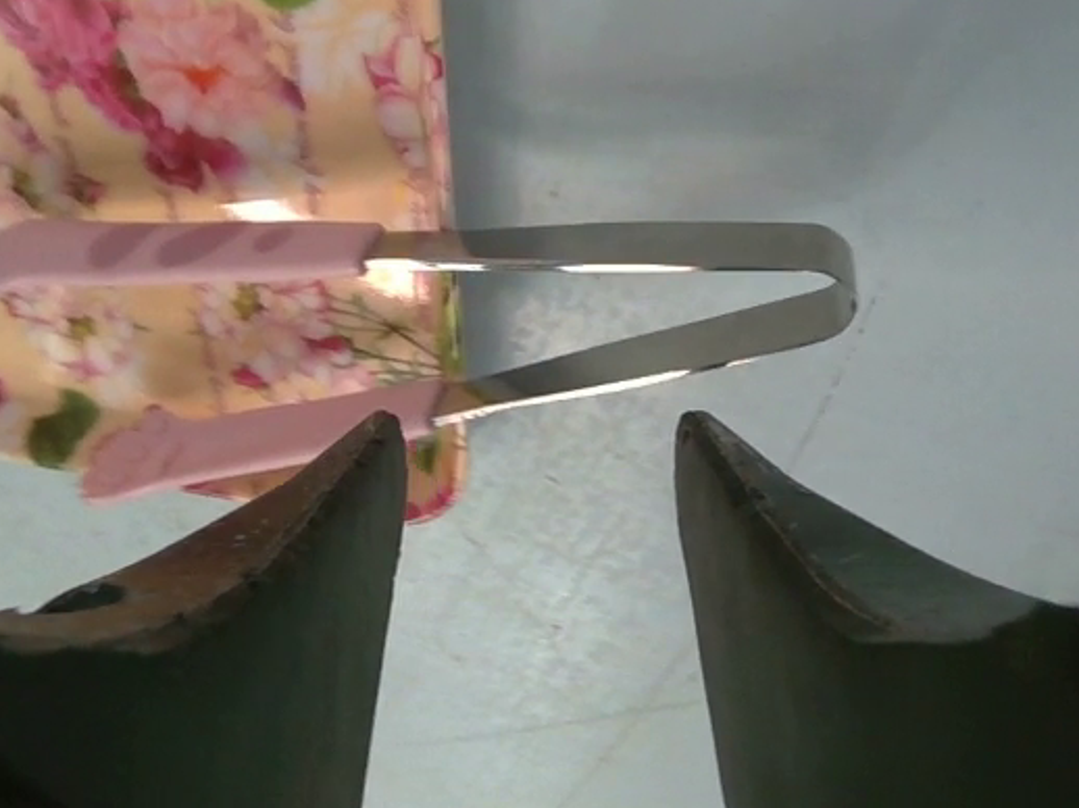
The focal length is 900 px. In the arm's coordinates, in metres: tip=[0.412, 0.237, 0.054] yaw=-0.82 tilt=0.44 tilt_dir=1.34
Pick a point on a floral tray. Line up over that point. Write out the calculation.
Floral tray: at (76, 17)
Going straight down, the gripper lands at: (564, 364)
Gap right in the picture ~ -0.103 m
Gap up in the picture ~ 0.055 m
Picture right, in the arm's axes = (cos(yaw), sin(yaw)) = (cos(-0.82), sin(-0.82)) = (0.682, -0.731)
Picture up, in the arm's axes = (-sin(yaw), cos(yaw)) = (0.731, 0.682)
Move = gap right * picture right + gap up * picture up = -0.103 * (0.682, -0.731) + 0.055 * (0.731, 0.682) = (-0.030, 0.113) m
Goal = tip + move = (0.412, 0.237) + (-0.030, 0.113) = (0.382, 0.350) m
Distance to move = sqrt((-0.030)**2 + 0.113**2) = 0.117 m
Lined up already (within 0.02 m)? 0.117 >= 0.02, so no
